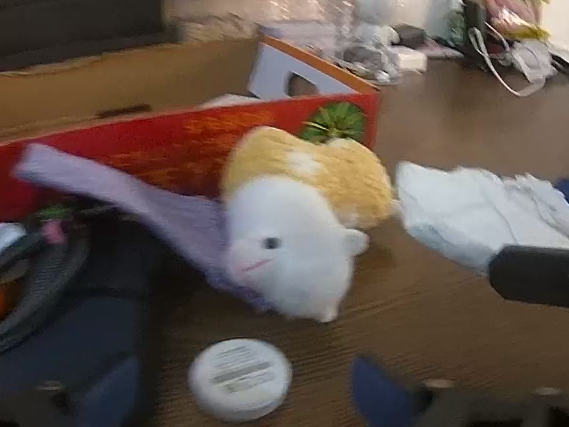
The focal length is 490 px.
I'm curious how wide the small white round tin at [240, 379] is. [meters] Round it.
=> 0.04 m
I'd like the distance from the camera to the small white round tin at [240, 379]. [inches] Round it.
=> 8 in
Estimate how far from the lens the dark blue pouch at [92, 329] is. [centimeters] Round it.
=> 20 cm
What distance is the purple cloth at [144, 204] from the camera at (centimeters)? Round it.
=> 23 cm
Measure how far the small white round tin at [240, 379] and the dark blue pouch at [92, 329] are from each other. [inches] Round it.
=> 3 in
